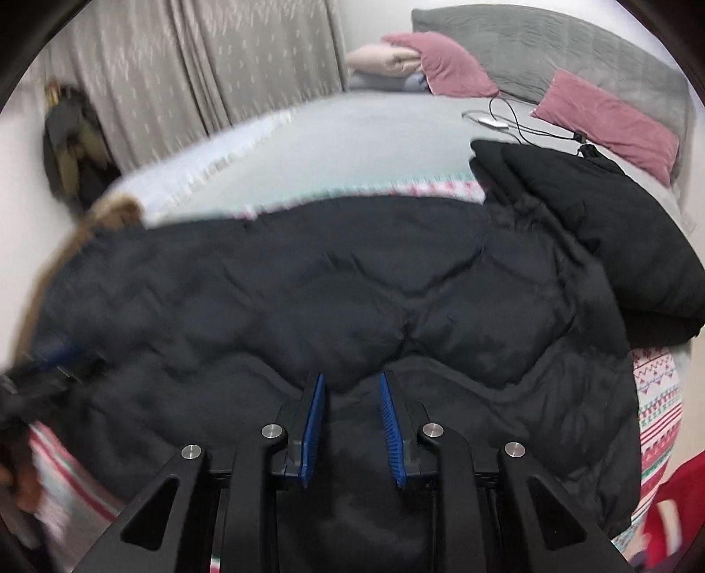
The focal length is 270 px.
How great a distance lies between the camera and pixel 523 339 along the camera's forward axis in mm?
122

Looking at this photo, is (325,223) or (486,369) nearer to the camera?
(486,369)

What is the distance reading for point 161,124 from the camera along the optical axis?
131.4cm

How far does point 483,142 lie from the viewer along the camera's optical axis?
329mm

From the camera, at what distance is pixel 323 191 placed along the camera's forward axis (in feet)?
1.262

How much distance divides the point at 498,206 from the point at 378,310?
0.153 metres

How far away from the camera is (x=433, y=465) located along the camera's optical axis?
6.3 centimetres

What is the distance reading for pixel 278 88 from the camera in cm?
171.0

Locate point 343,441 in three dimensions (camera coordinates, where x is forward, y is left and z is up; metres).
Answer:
(0.117, 0.004, -0.064)

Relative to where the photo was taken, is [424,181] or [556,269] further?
[424,181]

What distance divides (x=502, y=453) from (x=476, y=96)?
1.555 meters

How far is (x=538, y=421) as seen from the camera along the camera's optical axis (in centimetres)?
10.2

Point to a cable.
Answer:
[540,133]

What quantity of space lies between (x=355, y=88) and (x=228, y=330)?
179.0cm

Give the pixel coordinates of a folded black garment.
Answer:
[616, 229]

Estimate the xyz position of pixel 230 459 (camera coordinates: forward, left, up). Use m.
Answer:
(0.064, 0.036, -0.045)

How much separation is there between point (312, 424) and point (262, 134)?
3.176 ft

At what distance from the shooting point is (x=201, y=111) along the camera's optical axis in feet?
4.792
